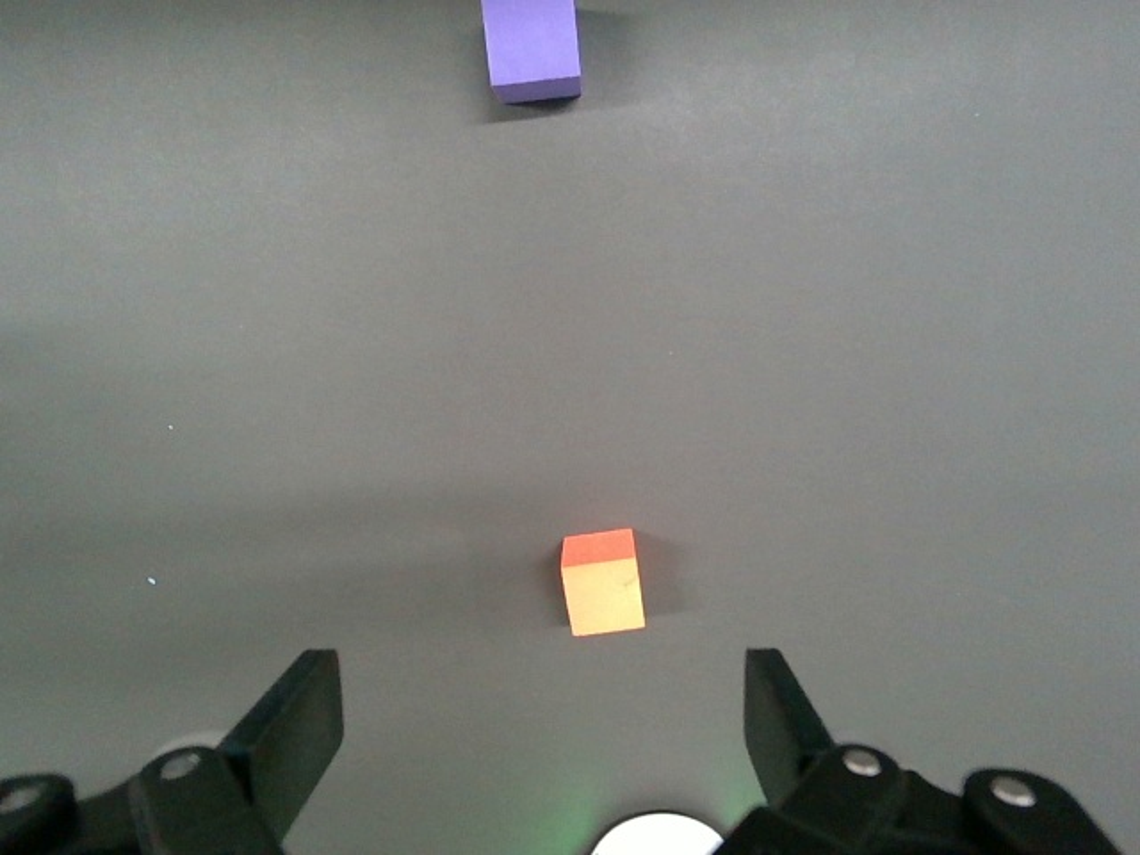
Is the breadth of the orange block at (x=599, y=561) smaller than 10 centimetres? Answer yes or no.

Yes.

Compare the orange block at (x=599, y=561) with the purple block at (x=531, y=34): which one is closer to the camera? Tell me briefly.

The purple block is closer.

